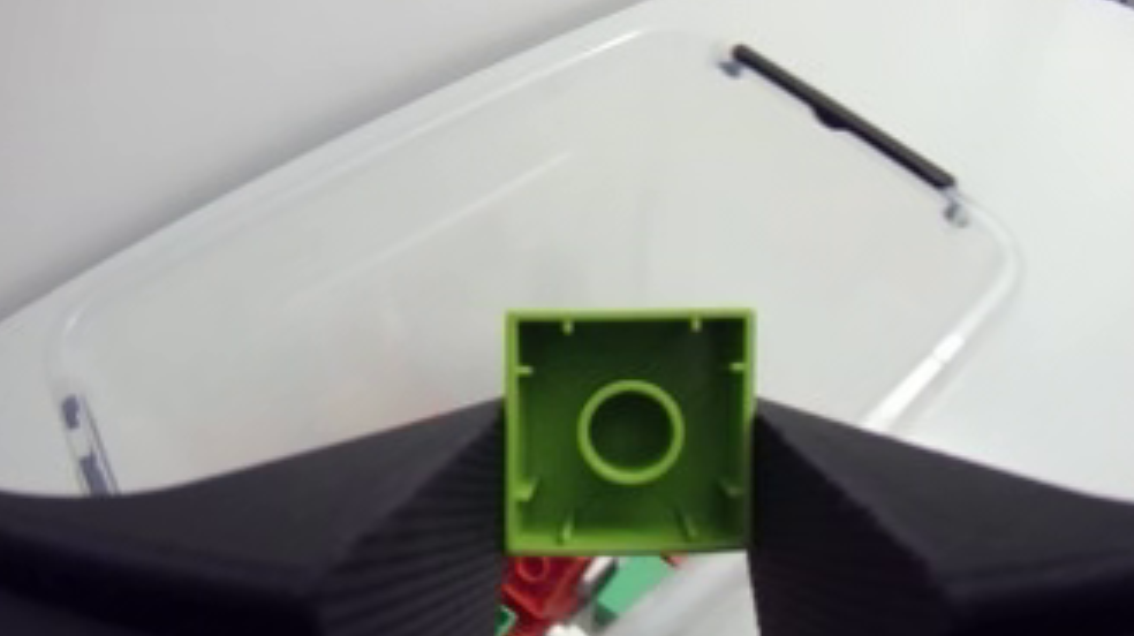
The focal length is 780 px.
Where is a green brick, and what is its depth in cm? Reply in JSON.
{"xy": [630, 430], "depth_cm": 10.0}
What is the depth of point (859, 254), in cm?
30.0
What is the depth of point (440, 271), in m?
0.304
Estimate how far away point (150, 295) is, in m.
0.218
